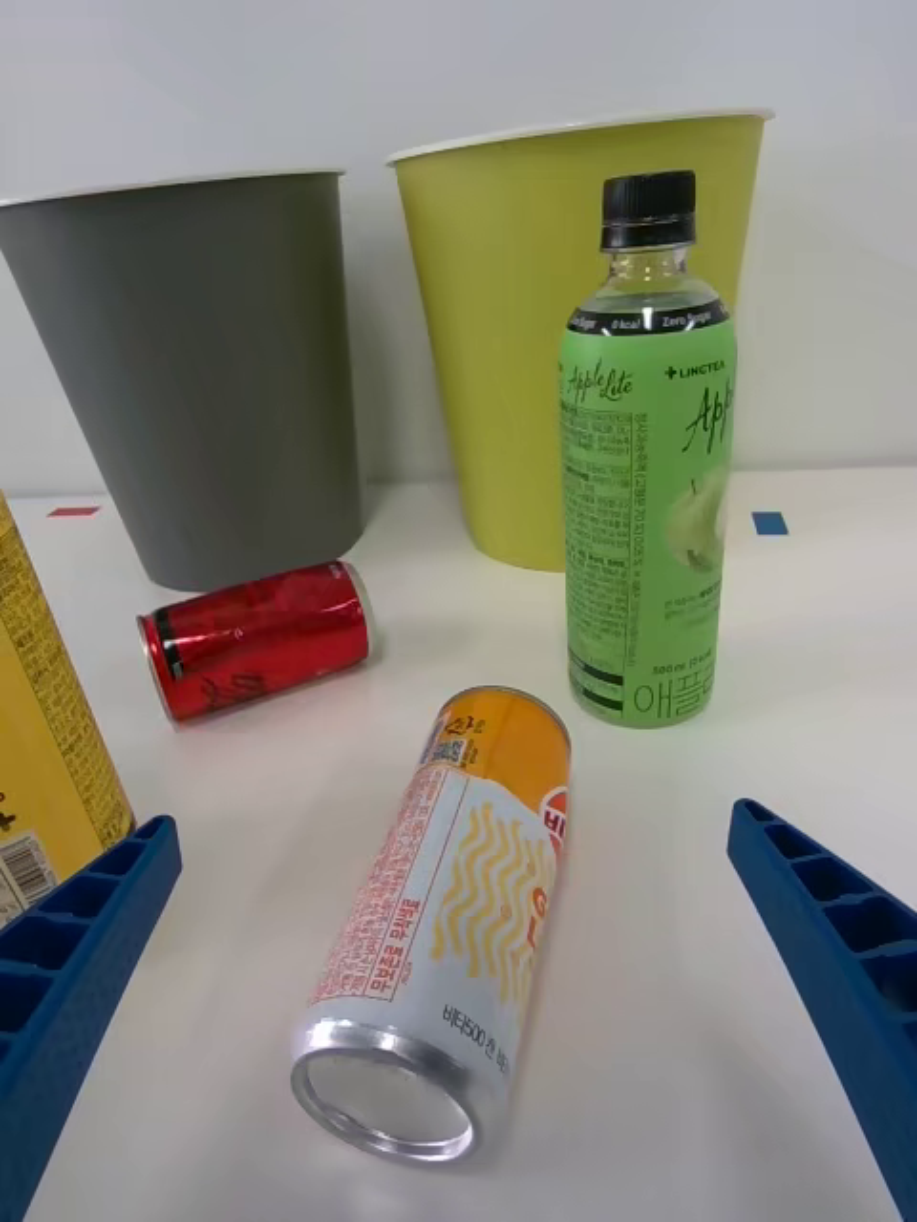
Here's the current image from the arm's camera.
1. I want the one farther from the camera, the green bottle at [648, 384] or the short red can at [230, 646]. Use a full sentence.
Of the green bottle at [648, 384] and the short red can at [230, 646], the one farther from the camera is the short red can.
